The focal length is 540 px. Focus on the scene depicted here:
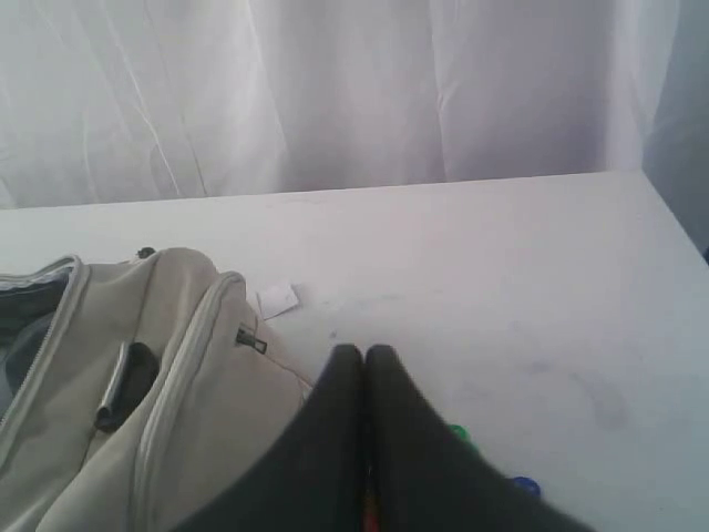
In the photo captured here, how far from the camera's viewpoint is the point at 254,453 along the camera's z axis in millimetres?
386

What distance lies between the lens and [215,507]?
0.06 m

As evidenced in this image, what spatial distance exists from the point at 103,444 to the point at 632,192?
66.4 cm

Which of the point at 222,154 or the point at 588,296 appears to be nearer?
the point at 588,296

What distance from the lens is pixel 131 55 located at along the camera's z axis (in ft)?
2.64

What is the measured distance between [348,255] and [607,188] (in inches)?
13.88

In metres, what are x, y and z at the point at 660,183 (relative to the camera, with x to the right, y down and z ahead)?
(0.449, -0.087, 0.805)

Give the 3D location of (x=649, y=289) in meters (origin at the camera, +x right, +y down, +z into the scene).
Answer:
(0.297, 0.047, 0.553)

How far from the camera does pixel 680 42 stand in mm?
695

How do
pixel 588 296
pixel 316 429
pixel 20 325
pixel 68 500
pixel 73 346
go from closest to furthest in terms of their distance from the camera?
pixel 316 429 < pixel 68 500 < pixel 73 346 < pixel 20 325 < pixel 588 296

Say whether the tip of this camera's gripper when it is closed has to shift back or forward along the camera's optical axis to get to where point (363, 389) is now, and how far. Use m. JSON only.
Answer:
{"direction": "back", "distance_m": 0.023}

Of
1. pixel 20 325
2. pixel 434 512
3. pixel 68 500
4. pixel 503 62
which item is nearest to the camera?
pixel 434 512

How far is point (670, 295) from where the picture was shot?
21.33 inches

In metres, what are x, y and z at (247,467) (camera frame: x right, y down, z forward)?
(-0.072, 0.153, 0.375)

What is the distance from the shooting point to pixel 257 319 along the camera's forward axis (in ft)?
1.56

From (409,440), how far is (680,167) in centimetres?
85.5

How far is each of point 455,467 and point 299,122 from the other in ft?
2.64

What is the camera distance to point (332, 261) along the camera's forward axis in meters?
0.68

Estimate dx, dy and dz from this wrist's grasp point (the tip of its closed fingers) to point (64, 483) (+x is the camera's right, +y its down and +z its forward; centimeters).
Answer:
(-14.2, 8.3, 14.8)

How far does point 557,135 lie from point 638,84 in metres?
0.12

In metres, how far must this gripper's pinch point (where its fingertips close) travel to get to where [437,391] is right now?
0.39

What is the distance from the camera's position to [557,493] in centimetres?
39.5

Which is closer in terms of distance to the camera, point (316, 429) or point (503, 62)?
point (316, 429)

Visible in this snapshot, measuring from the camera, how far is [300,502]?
0.06 meters

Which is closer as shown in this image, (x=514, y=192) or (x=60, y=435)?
(x=60, y=435)

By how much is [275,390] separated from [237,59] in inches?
21.04

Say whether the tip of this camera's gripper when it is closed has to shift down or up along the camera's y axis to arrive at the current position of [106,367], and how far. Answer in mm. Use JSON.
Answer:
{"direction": "down", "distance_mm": 36}
